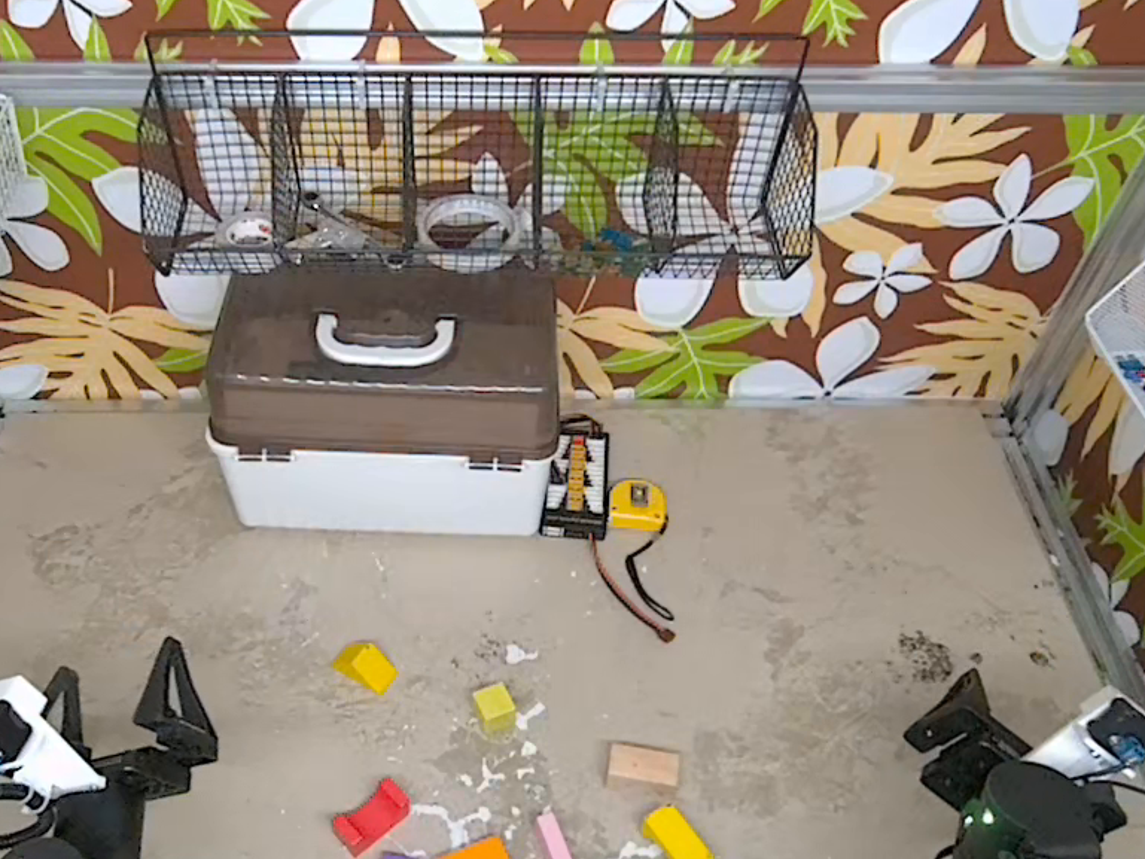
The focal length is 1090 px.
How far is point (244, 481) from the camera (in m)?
1.052
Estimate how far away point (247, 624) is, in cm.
105.5
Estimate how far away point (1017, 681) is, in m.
1.026
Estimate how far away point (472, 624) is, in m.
1.056
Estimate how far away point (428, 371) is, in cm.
96.6
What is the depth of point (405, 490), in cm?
106.5
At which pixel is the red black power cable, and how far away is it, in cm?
(654, 608), 105.6 cm
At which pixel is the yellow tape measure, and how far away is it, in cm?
(642, 506), 111.0 cm
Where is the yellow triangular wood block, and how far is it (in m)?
(362, 660), 1.004 m
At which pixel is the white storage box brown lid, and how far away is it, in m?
(346, 396), 0.955 m
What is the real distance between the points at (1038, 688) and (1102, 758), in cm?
34.1
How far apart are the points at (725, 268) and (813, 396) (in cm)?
24.1
